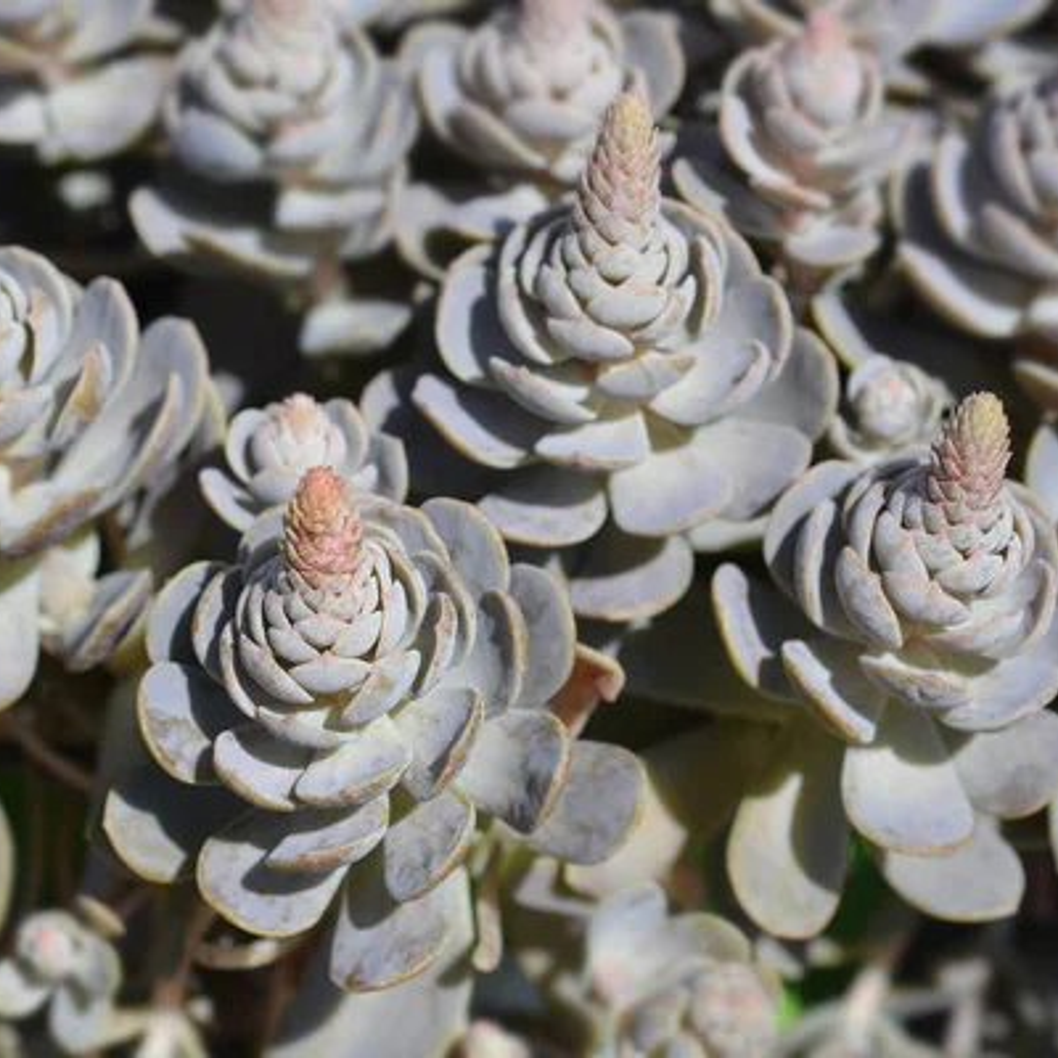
- Before I pick it up, is the rosette of succulent leaves at pixel [363, 739] wider than 40mm? Answer yes or no.
- yes
- Would you mind estimating how wide the pink-tipped bud at pixel [622, 175] is (millimetres)?
- about 13mm
- From the camera, how far is the rosette of succulent leaves at pixel [363, 739] (millimetres)?
- about 473mm
